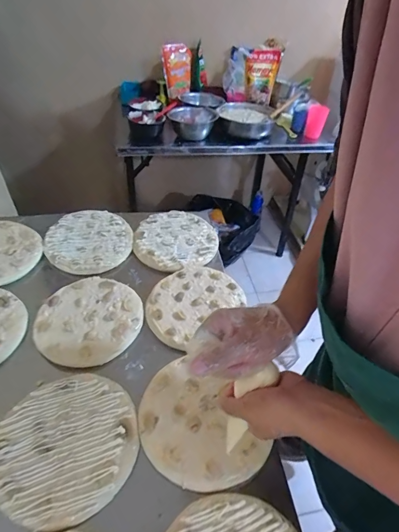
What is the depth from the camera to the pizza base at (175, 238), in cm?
82.5
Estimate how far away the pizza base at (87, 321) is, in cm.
65.3
